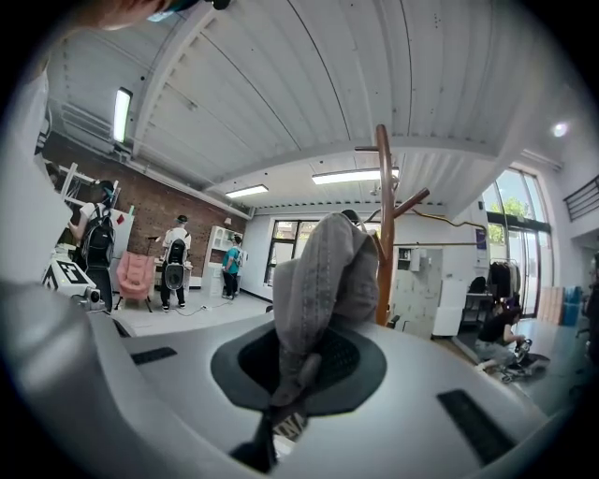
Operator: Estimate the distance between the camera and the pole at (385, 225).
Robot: 0.30 meters
